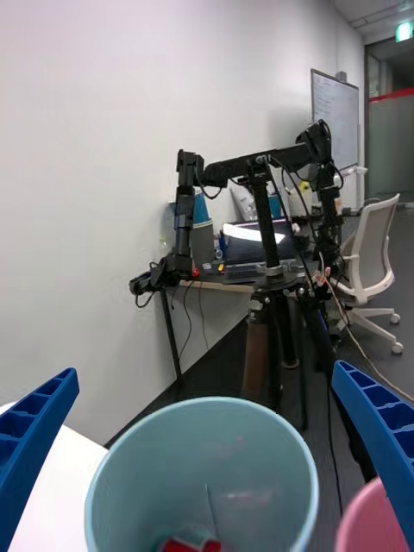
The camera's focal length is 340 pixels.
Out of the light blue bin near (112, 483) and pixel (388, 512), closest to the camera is pixel (388, 512).
